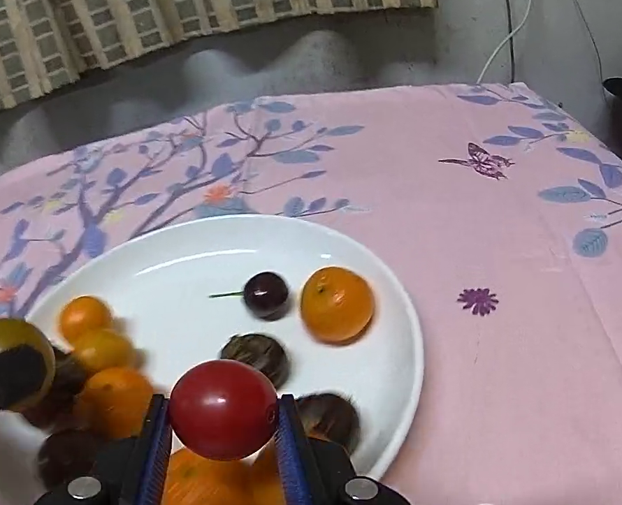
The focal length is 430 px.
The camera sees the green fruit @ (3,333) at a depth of 13 centimetres.
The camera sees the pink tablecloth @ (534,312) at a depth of 24 centimetres.
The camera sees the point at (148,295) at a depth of 30 centimetres.
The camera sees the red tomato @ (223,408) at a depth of 10 centimetres.
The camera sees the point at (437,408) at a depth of 20 centimetres.
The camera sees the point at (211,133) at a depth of 52 centimetres.
